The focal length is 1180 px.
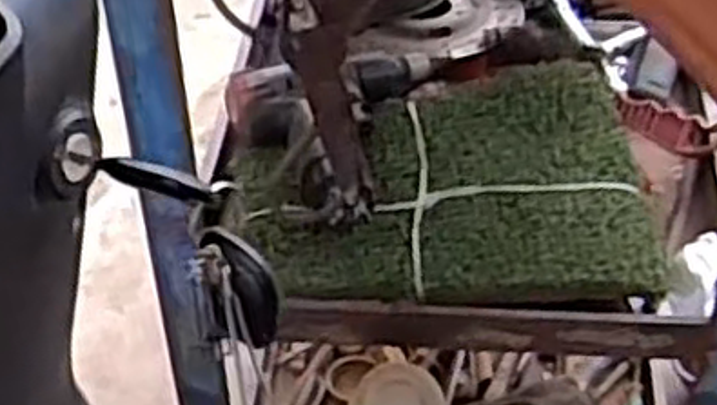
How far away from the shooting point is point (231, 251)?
0.383 metres

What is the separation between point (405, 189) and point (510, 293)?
0.123 m

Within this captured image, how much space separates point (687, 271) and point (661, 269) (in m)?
0.020

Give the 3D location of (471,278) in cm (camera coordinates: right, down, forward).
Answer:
(7.6, 5.1, 79.0)

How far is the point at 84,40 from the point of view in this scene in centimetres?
38.1

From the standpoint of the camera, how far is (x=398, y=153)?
0.896m

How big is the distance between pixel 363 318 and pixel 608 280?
0.167m

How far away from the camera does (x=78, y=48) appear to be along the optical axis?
377 millimetres

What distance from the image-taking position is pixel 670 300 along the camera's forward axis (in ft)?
2.657

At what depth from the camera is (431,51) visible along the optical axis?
1.031 meters

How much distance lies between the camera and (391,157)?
89.4 cm

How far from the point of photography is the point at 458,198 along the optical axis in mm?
845

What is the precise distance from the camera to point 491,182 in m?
0.861

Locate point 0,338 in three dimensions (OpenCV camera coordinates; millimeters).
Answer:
(-116, 45, 390)

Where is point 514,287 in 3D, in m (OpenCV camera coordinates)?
(0.105, 0.057, 0.785)
